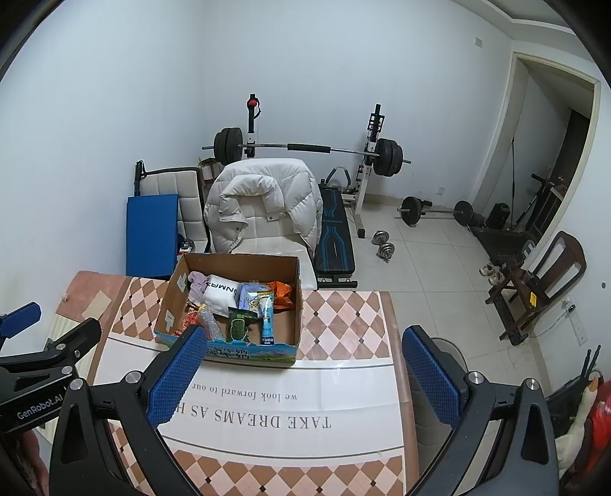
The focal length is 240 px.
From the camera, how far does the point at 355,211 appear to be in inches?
81.43

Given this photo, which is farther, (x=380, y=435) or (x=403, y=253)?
(x=403, y=253)

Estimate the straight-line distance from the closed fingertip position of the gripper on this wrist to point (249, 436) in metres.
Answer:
0.454

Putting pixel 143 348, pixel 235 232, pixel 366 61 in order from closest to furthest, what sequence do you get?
pixel 143 348, pixel 235 232, pixel 366 61

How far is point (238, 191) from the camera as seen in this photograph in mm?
1032

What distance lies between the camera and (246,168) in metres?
1.022

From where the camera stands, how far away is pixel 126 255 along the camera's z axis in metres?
0.954

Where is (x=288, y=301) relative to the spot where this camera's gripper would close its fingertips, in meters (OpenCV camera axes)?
(-0.043, 0.081, 0.474)

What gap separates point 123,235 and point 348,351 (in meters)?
1.138

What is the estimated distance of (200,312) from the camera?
50.1 cm

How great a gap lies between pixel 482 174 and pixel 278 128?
2.172 metres

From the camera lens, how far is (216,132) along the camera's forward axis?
1776mm

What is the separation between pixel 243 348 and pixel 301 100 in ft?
6.147

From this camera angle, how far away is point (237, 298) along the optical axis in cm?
59.6

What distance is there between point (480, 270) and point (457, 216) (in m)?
0.764

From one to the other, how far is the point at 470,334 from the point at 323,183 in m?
1.779

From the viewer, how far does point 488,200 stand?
210.4cm

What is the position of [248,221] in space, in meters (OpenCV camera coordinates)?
(-0.280, -0.173, 1.168)

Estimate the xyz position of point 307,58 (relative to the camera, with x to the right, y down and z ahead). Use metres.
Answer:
(0.022, -1.541, 1.368)

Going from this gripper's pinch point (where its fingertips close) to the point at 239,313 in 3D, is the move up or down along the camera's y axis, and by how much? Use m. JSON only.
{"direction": "down", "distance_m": 0.100}

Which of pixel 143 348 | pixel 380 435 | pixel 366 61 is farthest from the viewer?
pixel 366 61

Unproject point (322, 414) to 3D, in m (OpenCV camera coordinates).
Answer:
(0.041, 0.353, 0.442)

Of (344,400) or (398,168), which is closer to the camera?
(344,400)

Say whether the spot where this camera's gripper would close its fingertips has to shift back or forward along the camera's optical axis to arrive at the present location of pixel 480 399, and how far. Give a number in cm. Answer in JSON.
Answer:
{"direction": "back", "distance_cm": 7.5}

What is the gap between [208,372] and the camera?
1.596 ft

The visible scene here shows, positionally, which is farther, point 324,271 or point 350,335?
point 324,271

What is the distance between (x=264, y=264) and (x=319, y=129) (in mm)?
1627
